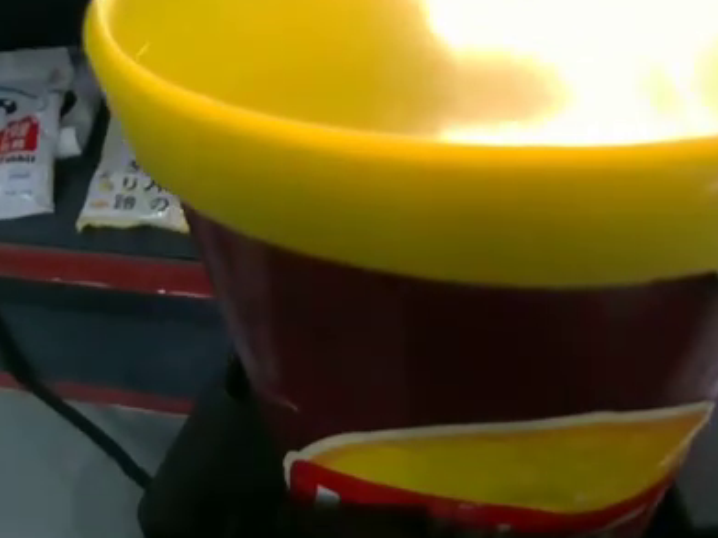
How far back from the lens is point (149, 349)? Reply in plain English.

Estimated at 1.033 m.

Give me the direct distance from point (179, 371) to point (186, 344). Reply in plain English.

Roughly 0.047 m in a straight line.

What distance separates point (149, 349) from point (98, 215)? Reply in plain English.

Straight line: 0.426 m.

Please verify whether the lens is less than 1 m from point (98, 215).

Yes

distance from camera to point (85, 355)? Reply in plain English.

1.049 m.

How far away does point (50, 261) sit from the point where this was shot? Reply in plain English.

Looks like 0.686 m.

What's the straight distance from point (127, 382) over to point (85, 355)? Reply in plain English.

Somewhere around 0.097 m.

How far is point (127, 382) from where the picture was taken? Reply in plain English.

Estimated at 1.017 m.

